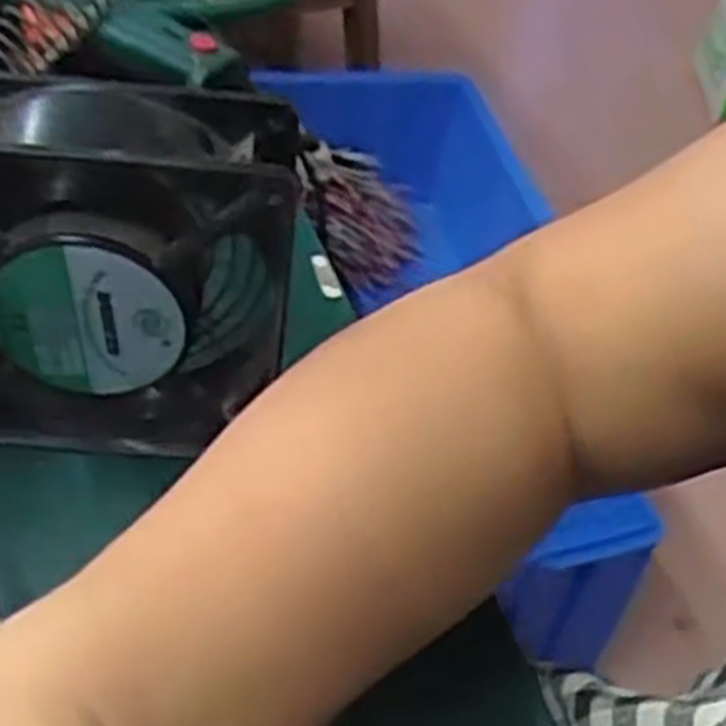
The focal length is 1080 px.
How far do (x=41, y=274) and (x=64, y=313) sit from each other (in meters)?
0.016

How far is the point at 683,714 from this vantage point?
0.827ft

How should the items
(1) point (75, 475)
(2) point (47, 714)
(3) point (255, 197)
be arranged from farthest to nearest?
(1) point (75, 475), (3) point (255, 197), (2) point (47, 714)

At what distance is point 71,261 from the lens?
0.989 feet

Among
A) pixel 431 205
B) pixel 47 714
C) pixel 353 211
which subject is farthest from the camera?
pixel 431 205

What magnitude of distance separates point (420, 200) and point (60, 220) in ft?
3.538

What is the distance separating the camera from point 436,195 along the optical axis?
1386 millimetres

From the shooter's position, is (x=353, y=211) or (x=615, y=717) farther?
(x=353, y=211)

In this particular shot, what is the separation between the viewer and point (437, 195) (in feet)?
4.553

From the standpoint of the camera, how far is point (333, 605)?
0.225 meters

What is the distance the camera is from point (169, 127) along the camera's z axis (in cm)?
30.3

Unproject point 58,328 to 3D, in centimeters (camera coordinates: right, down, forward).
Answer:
(-9.1, -1.0, 32.0)

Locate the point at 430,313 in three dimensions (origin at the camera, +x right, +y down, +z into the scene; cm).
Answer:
(1.8, -1.4, 29.9)

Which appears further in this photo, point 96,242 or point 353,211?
point 353,211

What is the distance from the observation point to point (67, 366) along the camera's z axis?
333 mm

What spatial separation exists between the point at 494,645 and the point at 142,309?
0.468 ft

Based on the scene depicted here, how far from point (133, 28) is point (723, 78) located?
1947 mm

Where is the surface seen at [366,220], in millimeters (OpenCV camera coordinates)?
(3, -163, 1246)

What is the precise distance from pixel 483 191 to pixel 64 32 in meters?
0.973

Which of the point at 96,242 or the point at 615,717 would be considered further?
the point at 96,242

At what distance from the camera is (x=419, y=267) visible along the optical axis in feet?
4.359

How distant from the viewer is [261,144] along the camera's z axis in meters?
0.314

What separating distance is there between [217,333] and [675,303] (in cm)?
17.3
